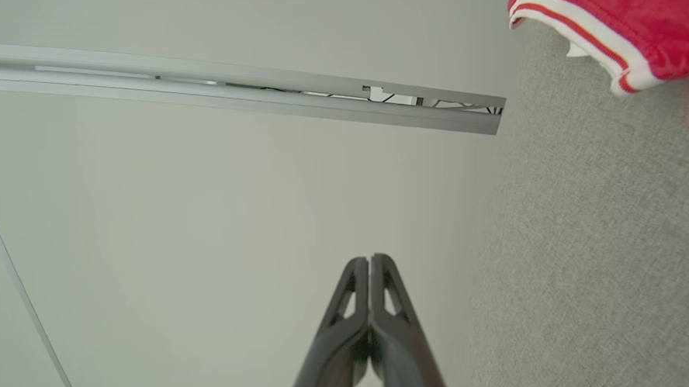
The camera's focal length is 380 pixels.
* **farthest of the spot at column 490, row 14 and the spot at column 182, row 355:** the spot at column 182, row 355
* **farthest of the spot at column 230, row 208 and the spot at column 462, row 39:** the spot at column 230, row 208
* **farthest of the spot at column 133, row 348 and the spot at column 354, row 224:** the spot at column 133, row 348
* **the spot at column 77, row 267 depth from viewpoint:** 0.764 m
* **Euclidean the spot at column 230, row 208–the spot at column 354, row 224:** 0.224 m
* **est. distance the spot at column 182, row 355 to the spot at column 77, row 267:** 0.293 m
